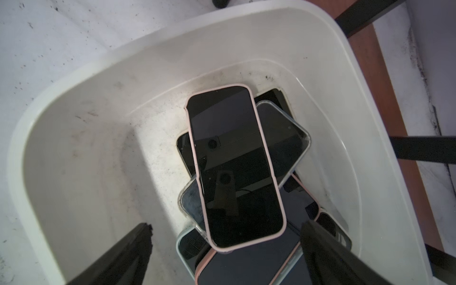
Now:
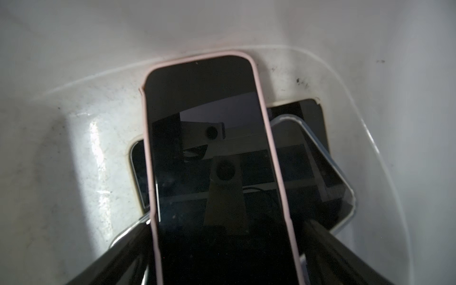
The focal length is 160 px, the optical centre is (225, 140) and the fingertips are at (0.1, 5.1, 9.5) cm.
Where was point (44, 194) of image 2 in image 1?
[129, 178]
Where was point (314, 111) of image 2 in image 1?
[278, 94]
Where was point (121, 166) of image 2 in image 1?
[171, 152]
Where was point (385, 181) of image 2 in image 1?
[326, 123]
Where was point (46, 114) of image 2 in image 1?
[124, 128]
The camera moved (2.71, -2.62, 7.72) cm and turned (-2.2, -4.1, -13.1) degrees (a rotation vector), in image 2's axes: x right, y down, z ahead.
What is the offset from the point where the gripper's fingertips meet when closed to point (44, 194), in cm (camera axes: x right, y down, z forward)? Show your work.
Match in image 1: (129, 178)
Lens distortion: small
With the camera's turn undone = (129, 178) rotated by (2.2, 4.1, 13.1) degrees = (139, 150)
Shift in x = 139 − 44 = 95 px
Pixels from centre = 139 − 225 = -86 px
Depth = (focal length × move right − pixels from centre × move ahead) / shift = (160 × 2.71 − (-86) × 7.72) / 95 = (433.6 − (-663.92)) / 95 = 1097.52 / 95 = 11.6 cm
Right of the camera ≈ -13.1 cm
Down from the camera ≈ 3.6 cm
Offset = (right, down, depth) − fingertips = (-13.1, 3.6, 11.6) − (0.1, 5.1, 9.5) = (-13.2, -1.5, 2.1) cm
Would closing now pinch that exact spot? no
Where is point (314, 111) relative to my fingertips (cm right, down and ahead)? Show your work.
Match in image 1: (278, 94)
Lens distortion: small, but non-square pixels can throw off triangulation
Depth ≈ 13.5 cm
Right of the camera ≈ 7.6 cm
Down from the camera ≈ -2.3 cm
Offset = (right, down, depth) − fingertips = (7.6, -2.3, 13.5) − (0.1, 5.1, 9.5) = (7.5, -7.4, 4.0) cm
Would closing now pinch that exact spot? no
